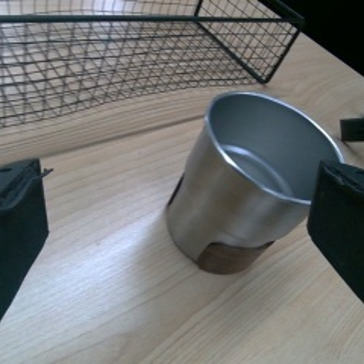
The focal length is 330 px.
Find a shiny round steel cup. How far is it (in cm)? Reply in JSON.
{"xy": [249, 178], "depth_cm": 14.0}
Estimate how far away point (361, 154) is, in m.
0.348
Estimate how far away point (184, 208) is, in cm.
18.9
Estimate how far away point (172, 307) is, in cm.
18.2
